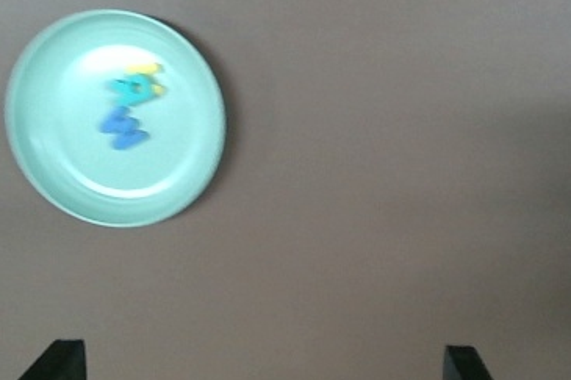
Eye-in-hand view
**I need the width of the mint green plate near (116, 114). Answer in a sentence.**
In reality, the mint green plate near (116, 114) is 20 centimeters wide.

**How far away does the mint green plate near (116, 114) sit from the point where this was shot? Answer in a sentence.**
In this image, the depth of the mint green plate near (116, 114) is roughly 57 centimeters.

